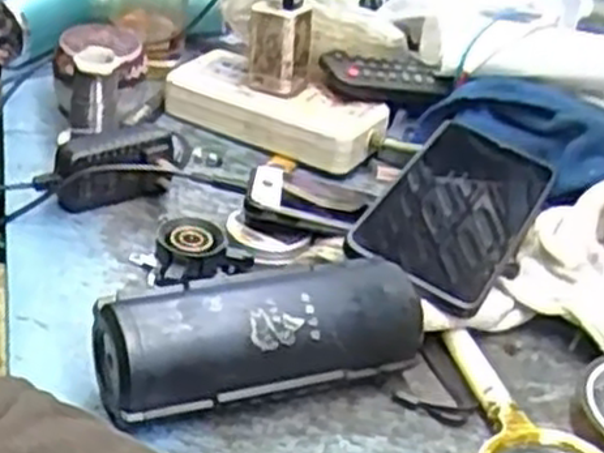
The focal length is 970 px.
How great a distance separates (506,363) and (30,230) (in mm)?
276

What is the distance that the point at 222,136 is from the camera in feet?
2.23

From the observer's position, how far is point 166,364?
413mm

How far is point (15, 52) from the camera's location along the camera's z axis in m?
0.72

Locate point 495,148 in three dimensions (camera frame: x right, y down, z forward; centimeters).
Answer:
(12.6, -5.1, 64.3)

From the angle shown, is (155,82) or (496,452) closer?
(496,452)

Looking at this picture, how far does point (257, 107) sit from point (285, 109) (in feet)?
0.06

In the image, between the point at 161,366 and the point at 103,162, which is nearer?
the point at 161,366

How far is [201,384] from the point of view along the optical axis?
1.378 feet

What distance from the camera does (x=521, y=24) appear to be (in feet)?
2.16

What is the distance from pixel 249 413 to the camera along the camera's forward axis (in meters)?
0.45

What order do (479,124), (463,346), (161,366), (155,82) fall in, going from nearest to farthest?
(161,366)
(463,346)
(479,124)
(155,82)

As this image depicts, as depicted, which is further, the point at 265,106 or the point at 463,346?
the point at 265,106

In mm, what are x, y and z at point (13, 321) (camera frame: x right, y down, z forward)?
(-146, 48, 479)

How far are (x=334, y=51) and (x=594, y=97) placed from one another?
181mm

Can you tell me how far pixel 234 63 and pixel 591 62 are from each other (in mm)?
248

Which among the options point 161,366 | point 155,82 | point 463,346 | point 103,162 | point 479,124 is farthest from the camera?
point 155,82

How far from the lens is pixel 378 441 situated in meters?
0.45

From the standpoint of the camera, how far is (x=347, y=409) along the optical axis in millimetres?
466

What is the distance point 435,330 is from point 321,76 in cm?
24.9

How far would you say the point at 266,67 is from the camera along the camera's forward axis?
2.159 feet

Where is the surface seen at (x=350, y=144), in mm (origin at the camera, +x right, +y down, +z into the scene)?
(31, -54, 637)

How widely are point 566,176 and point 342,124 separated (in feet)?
0.49
